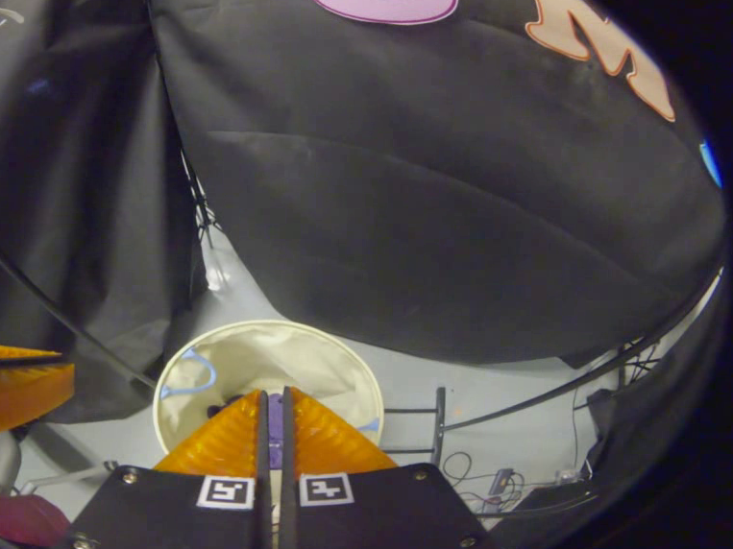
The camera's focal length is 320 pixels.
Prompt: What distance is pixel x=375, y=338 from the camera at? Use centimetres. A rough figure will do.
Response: Maybe 94 centimetres.

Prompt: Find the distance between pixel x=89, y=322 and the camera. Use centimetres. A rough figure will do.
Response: It's roughly 55 centimetres from the lens.

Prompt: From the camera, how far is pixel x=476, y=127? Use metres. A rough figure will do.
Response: Its depth is about 0.44 metres.

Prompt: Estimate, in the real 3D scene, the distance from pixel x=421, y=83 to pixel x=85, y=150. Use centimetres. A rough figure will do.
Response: Approximately 65 centimetres.

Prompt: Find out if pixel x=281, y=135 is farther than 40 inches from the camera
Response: No

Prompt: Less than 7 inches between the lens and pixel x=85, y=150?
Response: No

